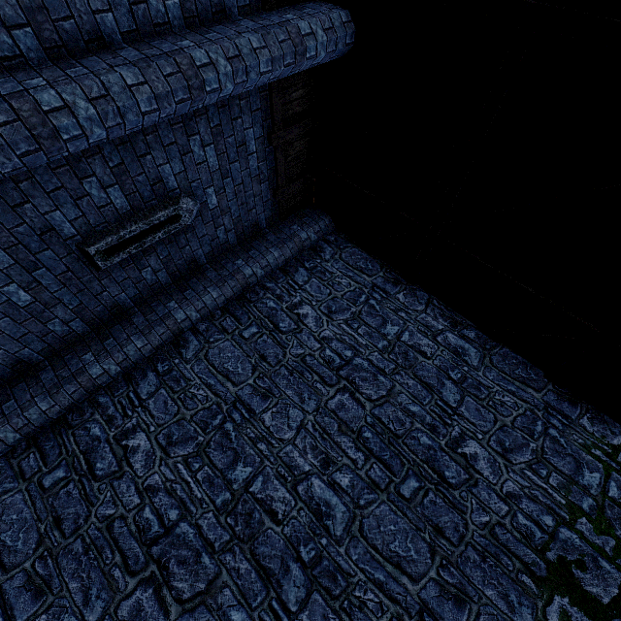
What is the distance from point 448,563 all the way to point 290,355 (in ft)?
11.6

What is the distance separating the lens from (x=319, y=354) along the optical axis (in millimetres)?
5469

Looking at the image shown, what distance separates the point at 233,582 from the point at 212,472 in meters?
1.28

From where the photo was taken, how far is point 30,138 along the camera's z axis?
2.63 m

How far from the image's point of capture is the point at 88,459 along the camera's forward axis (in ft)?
14.7

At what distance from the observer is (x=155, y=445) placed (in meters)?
4.59

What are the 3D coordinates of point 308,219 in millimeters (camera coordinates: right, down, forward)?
(-54, -2025, 6930)

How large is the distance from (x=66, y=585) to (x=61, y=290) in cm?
371

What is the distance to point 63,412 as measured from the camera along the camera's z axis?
478cm

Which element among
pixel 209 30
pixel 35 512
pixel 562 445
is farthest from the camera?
pixel 562 445

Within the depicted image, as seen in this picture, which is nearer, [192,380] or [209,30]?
[209,30]

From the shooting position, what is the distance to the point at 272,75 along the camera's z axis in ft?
12.6

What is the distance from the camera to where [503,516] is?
4.19 meters

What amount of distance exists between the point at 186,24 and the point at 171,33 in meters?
0.24

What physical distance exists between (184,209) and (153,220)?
0.51 meters

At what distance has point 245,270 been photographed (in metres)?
6.08

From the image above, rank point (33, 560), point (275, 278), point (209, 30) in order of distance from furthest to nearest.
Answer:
point (275, 278)
point (33, 560)
point (209, 30)

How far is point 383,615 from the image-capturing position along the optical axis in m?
3.62

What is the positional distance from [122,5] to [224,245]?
11.7 feet

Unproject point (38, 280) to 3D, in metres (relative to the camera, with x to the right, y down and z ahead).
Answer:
(-3.63, -0.40, 4.14)

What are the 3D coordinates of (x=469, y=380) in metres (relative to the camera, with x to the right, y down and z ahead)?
(2.68, 1.19, 5.25)

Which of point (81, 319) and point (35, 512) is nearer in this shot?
point (35, 512)

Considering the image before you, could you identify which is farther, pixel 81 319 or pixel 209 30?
pixel 81 319
